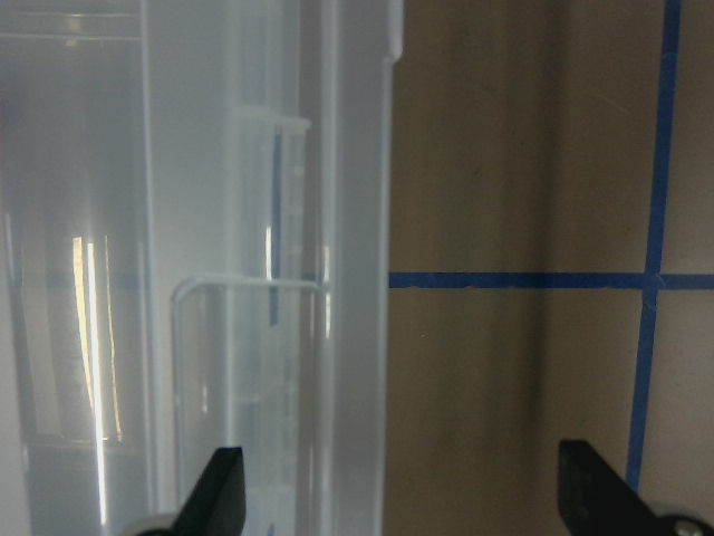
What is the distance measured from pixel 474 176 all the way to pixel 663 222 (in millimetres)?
123

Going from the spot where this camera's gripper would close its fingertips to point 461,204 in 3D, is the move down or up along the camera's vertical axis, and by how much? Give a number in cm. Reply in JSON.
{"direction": "up", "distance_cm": 9.6}

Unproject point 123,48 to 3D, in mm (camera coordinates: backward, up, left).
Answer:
(-290, 123, 132)

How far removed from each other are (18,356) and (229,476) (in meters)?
0.25

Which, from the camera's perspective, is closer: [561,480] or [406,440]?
[561,480]

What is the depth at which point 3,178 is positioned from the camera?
29.2 centimetres

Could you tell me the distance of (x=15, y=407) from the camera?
314 millimetres

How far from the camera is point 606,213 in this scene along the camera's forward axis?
1.052 ft

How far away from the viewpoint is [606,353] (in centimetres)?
33.4

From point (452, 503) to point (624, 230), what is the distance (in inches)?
8.21

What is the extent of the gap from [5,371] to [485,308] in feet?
0.97

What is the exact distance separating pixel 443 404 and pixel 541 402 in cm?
6.4

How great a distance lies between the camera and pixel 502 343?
0.33 metres

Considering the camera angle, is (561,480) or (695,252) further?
(695,252)

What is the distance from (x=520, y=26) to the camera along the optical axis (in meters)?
0.30

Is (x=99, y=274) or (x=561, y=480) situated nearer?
(x=561, y=480)

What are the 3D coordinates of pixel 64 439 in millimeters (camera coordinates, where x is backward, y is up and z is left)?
(-319, -106, 182)

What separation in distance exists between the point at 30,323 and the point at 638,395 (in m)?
0.38

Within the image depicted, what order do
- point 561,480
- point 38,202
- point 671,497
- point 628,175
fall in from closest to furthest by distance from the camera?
point 561,480 → point 38,202 → point 628,175 → point 671,497

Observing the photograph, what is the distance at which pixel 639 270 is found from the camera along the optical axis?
327mm

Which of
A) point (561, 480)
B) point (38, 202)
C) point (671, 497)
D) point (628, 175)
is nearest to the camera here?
point (561, 480)

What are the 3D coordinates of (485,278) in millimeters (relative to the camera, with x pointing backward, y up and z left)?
(-324, -7, -79)

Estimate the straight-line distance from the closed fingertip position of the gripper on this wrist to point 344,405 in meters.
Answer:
0.17

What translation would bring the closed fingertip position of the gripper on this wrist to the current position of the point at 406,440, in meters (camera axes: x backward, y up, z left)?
(-0.178, -0.055, -0.019)

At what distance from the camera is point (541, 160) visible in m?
0.32

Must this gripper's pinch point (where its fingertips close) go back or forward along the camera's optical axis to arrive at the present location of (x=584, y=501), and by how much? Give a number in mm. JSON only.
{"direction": "back", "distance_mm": 32}

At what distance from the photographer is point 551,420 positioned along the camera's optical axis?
0.34 metres
